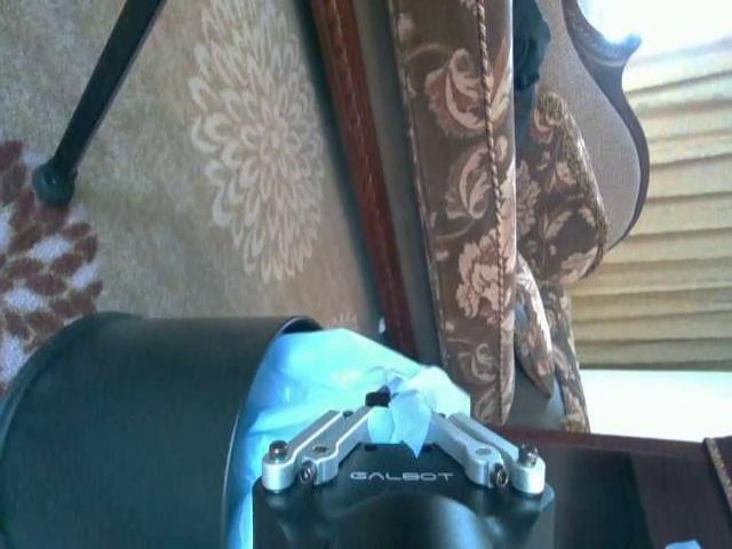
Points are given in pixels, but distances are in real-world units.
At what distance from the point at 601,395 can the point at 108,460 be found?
3.01 meters

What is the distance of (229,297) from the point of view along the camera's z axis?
628mm

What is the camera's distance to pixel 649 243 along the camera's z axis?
97.15 inches

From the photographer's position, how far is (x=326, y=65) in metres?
0.81

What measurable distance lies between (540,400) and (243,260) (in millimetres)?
1111

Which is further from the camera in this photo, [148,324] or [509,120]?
[509,120]

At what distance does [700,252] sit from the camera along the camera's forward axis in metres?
2.44

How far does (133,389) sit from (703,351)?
364.0 centimetres

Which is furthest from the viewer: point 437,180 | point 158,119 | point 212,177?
point 437,180

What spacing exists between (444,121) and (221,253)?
0.47m

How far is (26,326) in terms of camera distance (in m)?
0.36

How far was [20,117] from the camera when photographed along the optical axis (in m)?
0.36

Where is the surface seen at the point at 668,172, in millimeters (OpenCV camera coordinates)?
(1800, -484, 2225)

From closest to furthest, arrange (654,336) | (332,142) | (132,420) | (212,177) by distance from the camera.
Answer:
(132,420), (212,177), (332,142), (654,336)

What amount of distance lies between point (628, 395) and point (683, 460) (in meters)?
2.29

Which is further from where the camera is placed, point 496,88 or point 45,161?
point 496,88

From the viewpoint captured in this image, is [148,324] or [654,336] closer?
[148,324]

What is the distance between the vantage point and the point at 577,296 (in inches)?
110.09

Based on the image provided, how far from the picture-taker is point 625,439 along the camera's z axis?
0.73m

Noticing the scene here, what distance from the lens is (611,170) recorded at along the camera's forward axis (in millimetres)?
1650

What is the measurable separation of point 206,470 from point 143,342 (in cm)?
13.9

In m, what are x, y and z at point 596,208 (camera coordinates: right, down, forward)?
(0.923, -0.215, 1.510)

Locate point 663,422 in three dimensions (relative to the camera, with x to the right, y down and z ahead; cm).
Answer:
(189.5, 69.8, 237.8)
